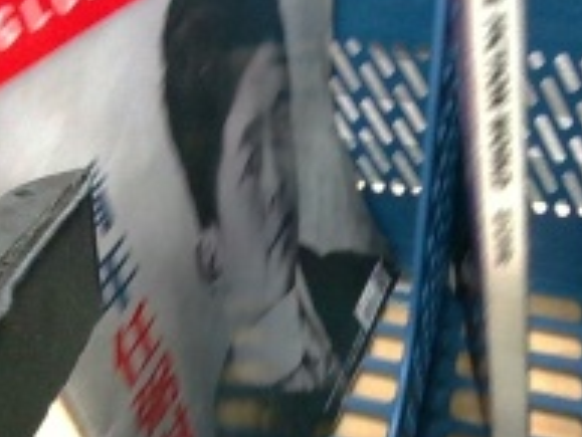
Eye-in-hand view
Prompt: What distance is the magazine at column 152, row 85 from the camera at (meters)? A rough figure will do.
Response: 0.16 m

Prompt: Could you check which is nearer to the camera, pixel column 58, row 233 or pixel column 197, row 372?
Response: Pixel column 58, row 233

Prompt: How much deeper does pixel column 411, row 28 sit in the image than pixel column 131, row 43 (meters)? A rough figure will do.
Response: 0.14 m

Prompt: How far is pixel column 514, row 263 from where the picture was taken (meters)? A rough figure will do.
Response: 0.12 m

